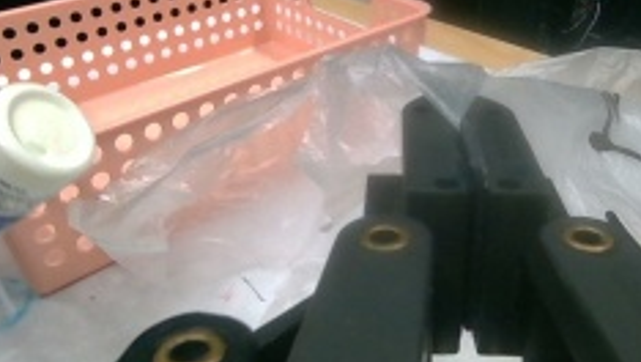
Question: What's nearer the camera in this picture, pixel x=554, y=6 or pixel x=286, y=45?
Answer: pixel x=286, y=45

Question: Next, the distance between pixel x=47, y=231 and pixel x=573, y=37.
Answer: 72.6 inches

Question: Give the depth of pixel x=409, y=305 relative to the camera.
Answer: 2.5 inches

Question: Depth-wise, pixel x=469, y=209 or pixel x=573, y=37: which comes first?
Answer: pixel x=469, y=209

Question: Give me the range from the camera to pixel x=116, y=261.
Answer: 13.2 inches

Question: What's the camera depth reading for pixel x=47, y=231?
Answer: 12.1 inches

